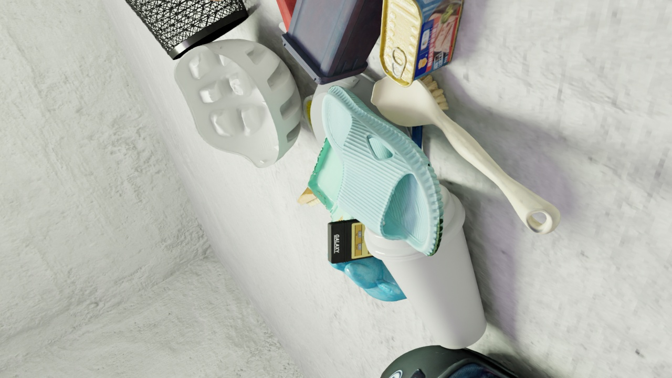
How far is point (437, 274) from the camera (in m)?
0.584
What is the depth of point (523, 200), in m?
0.446
